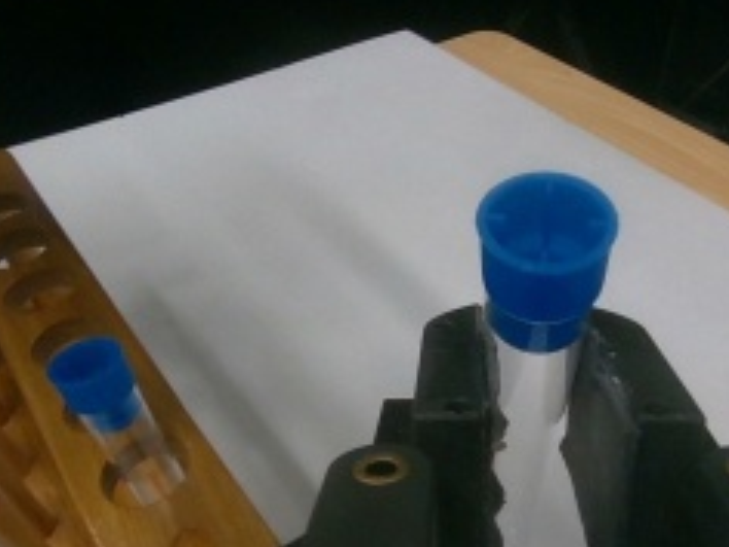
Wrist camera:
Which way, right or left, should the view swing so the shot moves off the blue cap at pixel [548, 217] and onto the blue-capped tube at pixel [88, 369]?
Left
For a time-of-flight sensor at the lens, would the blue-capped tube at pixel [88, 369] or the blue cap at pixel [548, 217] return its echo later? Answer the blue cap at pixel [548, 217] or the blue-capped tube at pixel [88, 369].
The blue-capped tube
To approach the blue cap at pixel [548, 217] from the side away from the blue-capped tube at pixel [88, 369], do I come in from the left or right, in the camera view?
Right
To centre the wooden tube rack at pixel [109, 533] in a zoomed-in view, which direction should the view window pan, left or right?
Left
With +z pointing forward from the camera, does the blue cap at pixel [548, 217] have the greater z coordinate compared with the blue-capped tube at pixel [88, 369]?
No
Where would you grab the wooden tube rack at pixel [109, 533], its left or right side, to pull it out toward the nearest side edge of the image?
Left
